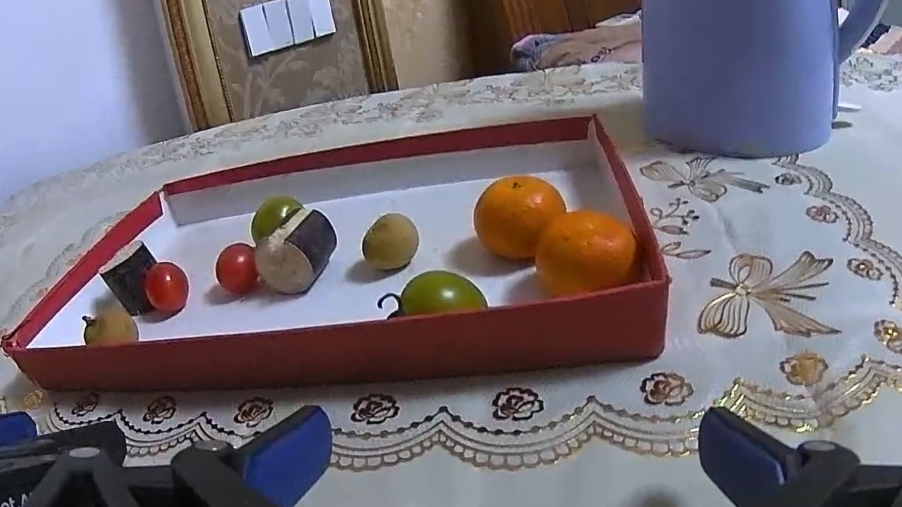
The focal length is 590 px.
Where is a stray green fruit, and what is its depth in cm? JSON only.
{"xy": [389, 245], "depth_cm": 28.0}
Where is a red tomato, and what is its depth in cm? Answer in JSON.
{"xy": [233, 270], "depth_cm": 28.5}
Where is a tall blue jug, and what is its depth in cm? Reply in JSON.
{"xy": [746, 40], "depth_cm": 34.0}
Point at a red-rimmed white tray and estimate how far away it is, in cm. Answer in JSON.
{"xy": [328, 333], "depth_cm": 20.2}
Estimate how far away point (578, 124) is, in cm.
35.9
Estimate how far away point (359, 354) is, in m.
0.210
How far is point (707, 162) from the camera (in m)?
0.366
